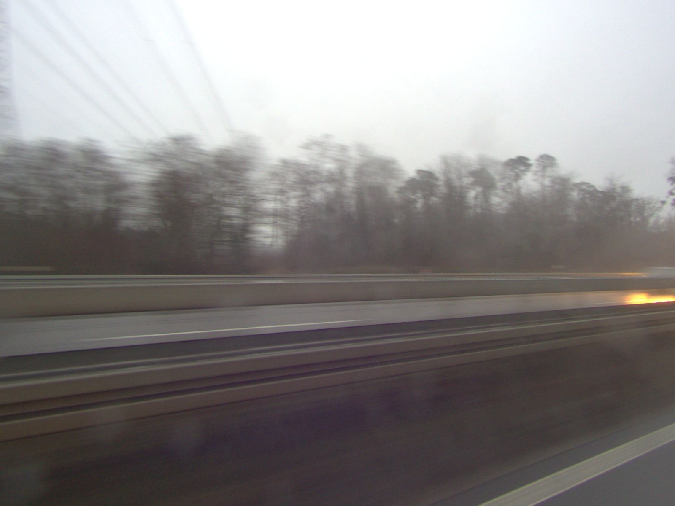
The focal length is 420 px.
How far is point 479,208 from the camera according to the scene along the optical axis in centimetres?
7067

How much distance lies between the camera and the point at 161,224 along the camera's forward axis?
29.0 meters

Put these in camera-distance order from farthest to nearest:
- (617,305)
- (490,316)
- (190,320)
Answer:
(617,305) → (490,316) → (190,320)

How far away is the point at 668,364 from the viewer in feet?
18.0

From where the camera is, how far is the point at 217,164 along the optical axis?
31899 mm

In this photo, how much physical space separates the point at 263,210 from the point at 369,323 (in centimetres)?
2914

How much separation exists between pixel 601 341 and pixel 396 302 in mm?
4107

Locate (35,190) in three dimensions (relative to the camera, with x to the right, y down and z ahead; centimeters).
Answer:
(-1690, -335, 2259)

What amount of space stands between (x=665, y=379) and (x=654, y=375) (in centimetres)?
11

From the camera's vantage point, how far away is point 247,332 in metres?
3.83

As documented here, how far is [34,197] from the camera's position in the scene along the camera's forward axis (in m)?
22.3

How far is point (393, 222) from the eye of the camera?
6544 centimetres

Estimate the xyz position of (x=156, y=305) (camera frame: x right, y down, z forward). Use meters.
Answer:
(-1.25, 0.35, 2.82)

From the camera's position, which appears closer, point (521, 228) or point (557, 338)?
point (557, 338)

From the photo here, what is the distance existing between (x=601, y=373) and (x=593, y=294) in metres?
1.71

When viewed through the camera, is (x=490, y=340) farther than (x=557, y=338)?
No

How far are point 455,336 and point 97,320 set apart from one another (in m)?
3.16

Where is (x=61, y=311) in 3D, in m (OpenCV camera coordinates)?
(-1.71, 0.35, 2.51)

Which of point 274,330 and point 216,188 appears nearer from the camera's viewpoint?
point 274,330

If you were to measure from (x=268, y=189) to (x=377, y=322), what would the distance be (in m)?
30.8

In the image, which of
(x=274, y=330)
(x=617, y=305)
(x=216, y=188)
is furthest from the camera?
(x=216, y=188)

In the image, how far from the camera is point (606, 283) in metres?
6.15

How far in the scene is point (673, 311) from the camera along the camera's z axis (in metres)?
6.91
